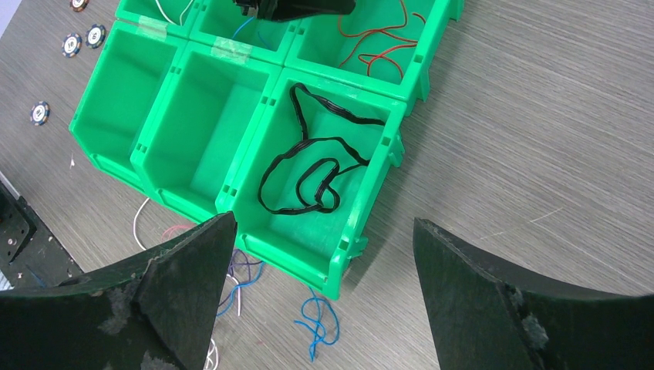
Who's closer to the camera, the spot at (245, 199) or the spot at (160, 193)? spot at (245, 199)
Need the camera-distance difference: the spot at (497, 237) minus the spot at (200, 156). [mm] -109
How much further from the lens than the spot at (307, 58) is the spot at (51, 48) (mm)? 229
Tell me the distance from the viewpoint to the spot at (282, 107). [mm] 308
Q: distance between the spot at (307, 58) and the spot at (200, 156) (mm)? 187
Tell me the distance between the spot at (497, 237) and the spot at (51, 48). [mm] 713
